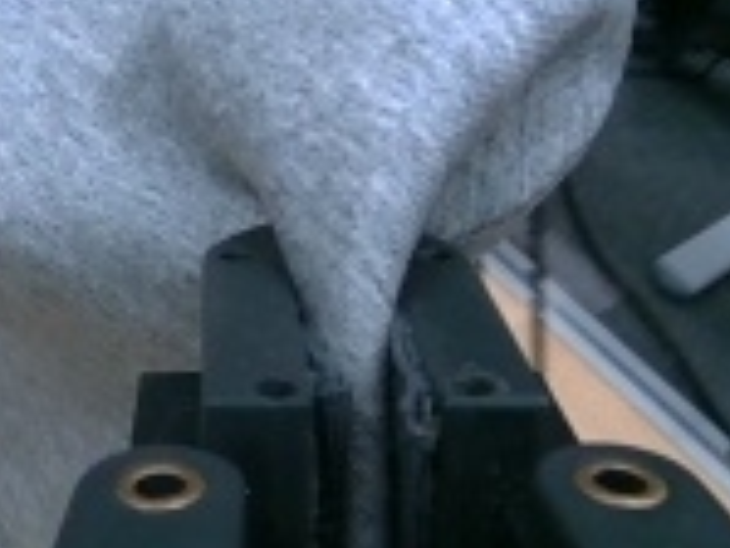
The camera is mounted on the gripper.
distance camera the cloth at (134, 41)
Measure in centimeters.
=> Roughly 14.7 centimetres
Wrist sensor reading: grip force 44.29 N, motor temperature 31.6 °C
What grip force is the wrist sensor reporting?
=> The grip force is 44.29 N.
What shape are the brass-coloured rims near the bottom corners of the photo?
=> They are round rings with a dark hole in the middle.
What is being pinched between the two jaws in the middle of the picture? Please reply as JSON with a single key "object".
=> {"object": "cloth"}
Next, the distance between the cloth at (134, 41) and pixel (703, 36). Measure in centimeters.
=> Roughly 193.6 centimetres
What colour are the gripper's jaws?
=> Very dark, almost black
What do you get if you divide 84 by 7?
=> 84 divided by 7 is 12.
